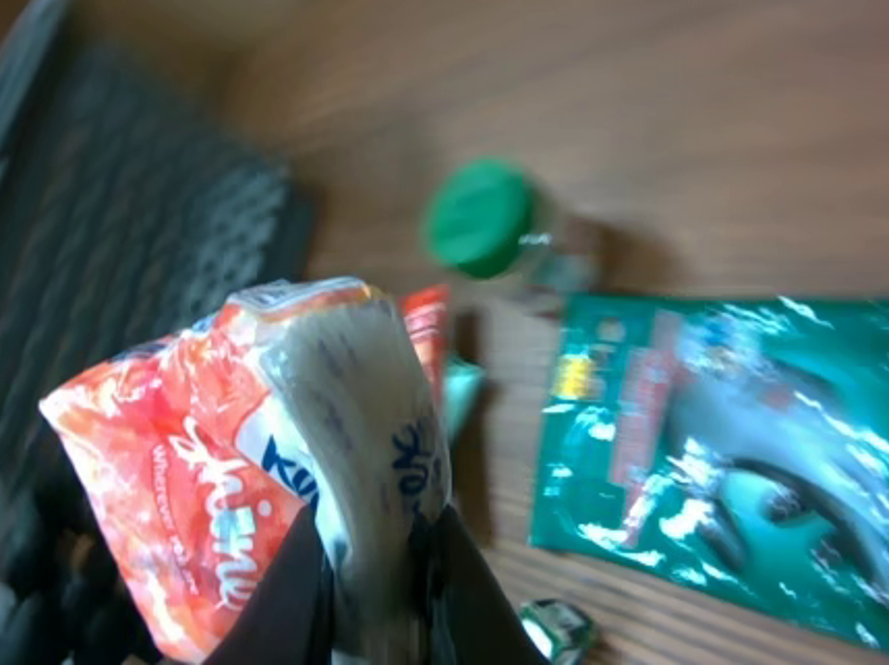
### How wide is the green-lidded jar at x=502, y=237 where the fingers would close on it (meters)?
0.059m or so.

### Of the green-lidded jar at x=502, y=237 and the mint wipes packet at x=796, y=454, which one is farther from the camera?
I'd go with the green-lidded jar.

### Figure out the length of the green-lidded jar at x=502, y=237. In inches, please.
Roughly 4.0in.

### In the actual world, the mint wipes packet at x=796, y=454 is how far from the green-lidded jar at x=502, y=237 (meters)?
~0.160m

